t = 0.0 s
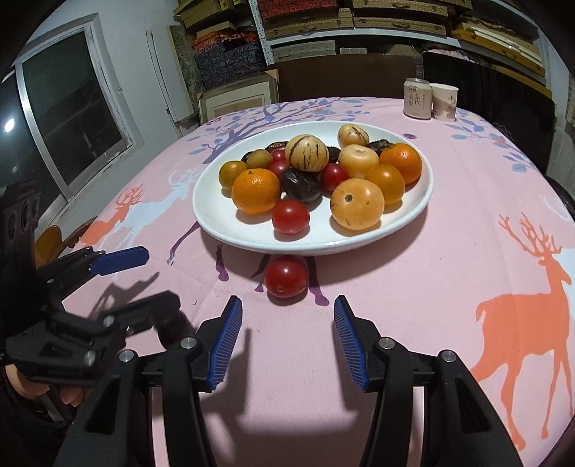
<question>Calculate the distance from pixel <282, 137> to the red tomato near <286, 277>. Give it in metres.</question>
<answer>0.247 m</answer>
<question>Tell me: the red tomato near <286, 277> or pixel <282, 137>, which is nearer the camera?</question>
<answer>the red tomato near <286, 277></answer>
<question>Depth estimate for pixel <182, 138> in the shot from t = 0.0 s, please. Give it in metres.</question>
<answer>0.538 m</answer>
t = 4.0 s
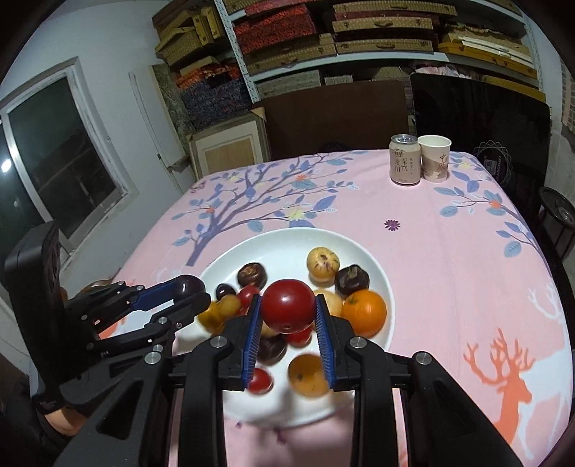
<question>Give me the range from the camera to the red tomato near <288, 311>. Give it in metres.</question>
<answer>0.104 m</answer>
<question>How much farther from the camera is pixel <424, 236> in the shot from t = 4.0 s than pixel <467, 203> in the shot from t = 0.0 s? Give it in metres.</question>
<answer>0.108 m</answer>
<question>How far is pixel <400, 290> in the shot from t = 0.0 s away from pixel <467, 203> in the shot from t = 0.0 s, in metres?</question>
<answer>0.142 m</answer>
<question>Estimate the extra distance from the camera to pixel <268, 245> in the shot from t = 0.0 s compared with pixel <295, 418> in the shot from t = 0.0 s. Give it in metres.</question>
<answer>0.044 m</answer>
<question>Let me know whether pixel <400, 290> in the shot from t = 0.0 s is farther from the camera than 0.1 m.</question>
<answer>yep</answer>
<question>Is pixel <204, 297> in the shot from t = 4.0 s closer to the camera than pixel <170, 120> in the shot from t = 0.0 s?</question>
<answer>yep</answer>
